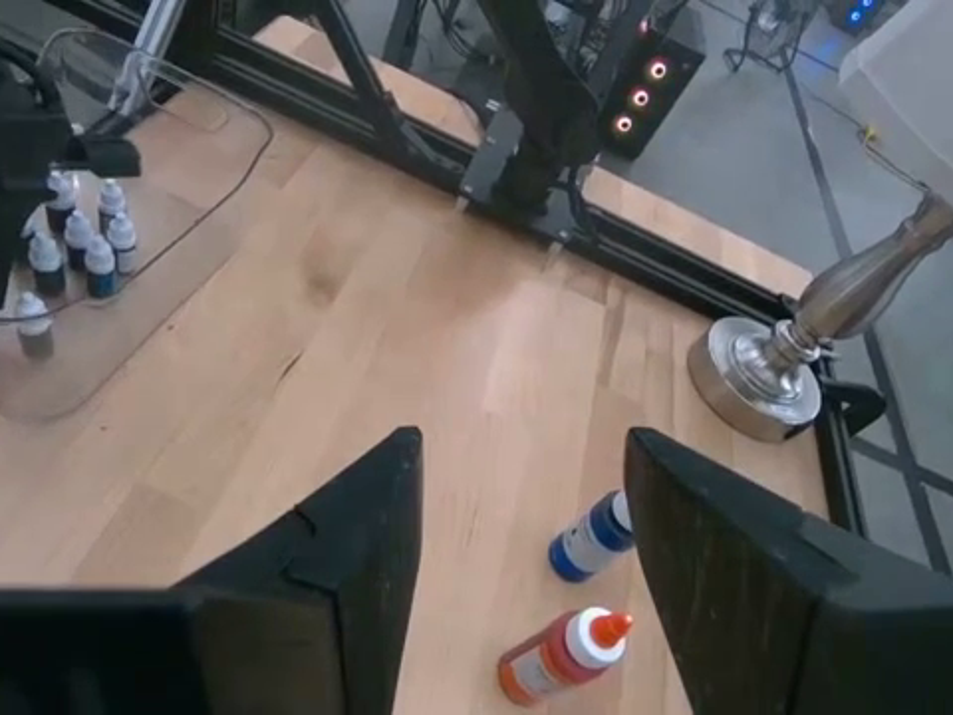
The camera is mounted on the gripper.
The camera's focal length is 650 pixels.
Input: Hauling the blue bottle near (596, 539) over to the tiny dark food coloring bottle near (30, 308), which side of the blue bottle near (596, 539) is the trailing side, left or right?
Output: right
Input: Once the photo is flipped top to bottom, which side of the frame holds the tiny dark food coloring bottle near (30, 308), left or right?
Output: left
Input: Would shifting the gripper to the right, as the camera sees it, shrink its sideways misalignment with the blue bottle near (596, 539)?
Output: yes
